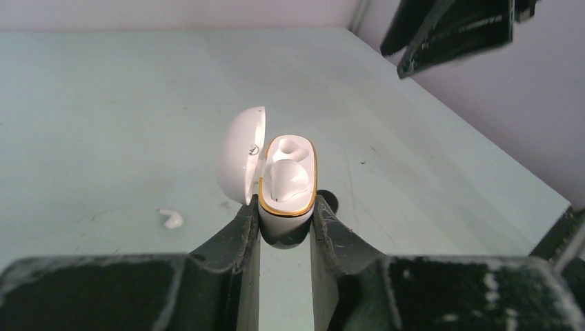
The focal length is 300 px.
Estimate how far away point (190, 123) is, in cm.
44.1
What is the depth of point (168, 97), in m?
0.467
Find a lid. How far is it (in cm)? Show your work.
Position in the image: (242, 145)
Edge pixels: (220, 147), (259, 156)
Size in the image = sqrt((259 - 220)^2 + (156 - 147)^2) = 40 px
Real size: about 1.4 cm
Depth = focal length * real size / size in the image = 300 * 1.4 / 40 = 10.5 cm
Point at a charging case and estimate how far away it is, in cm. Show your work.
Position in the image: (281, 169)
Edge pixels: (230, 126), (310, 216)
Size in the image = sqrt((310 - 230)^2 + (216 - 126)^2) = 120 px
Real size: about 4.6 cm
Depth = focal length * real size / size in the image = 300 * 4.6 / 120 = 11.5 cm
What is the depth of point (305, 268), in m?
0.335
